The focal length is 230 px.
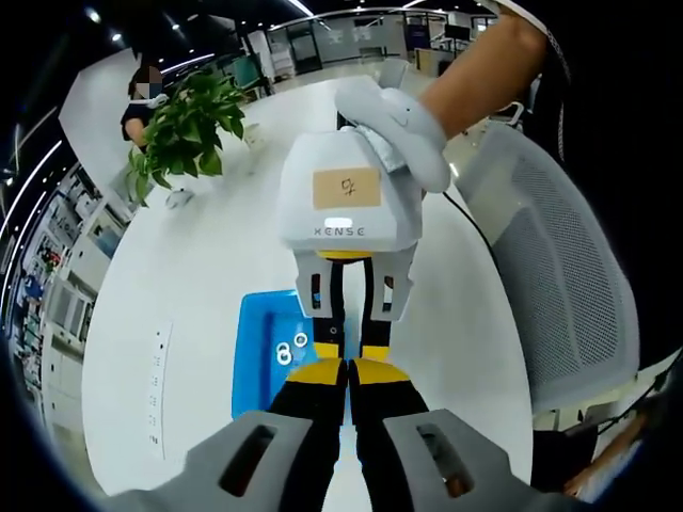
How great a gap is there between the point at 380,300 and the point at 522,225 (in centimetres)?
31.9

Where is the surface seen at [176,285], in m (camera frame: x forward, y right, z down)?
(0.376, -0.360, 0.060)

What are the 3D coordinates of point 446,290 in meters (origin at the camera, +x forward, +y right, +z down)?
(0.285, 0.137, 0.046)

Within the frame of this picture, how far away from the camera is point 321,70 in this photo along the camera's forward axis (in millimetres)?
4277

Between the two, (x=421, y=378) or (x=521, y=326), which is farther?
(x=521, y=326)

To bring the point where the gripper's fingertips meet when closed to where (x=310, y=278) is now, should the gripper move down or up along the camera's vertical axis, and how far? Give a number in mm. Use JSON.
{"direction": "up", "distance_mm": 43}

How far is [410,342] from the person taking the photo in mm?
256

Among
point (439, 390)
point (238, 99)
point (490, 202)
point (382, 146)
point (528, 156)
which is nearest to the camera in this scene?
point (382, 146)

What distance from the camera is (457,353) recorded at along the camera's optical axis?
0.235 m

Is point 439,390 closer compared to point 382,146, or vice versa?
point 382,146

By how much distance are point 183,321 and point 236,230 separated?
0.216m

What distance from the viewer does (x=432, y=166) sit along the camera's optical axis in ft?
0.254

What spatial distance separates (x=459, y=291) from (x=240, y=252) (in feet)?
1.233

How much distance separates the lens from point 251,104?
1.237 meters

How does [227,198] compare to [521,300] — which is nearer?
[521,300]

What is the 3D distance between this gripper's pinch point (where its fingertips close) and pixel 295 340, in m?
0.186

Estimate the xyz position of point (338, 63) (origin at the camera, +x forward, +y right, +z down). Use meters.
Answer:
(4.313, -0.205, -5.110)

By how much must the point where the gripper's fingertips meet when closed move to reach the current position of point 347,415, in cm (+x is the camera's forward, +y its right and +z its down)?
(10.0, -0.3, 12.6)

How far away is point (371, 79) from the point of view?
1.050 meters

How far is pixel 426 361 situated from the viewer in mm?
239

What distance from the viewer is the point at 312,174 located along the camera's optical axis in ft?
0.276

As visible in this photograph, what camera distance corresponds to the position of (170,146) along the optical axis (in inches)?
13.82

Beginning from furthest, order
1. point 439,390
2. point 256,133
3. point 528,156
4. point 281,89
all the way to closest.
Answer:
1. point 281,89
2. point 256,133
3. point 528,156
4. point 439,390

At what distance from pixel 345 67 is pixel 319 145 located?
605.5 centimetres

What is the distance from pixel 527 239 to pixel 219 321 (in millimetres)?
522

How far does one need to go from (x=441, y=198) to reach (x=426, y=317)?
0.229m

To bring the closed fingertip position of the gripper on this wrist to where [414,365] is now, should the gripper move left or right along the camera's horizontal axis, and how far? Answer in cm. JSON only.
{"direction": "right", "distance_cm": 7.8}
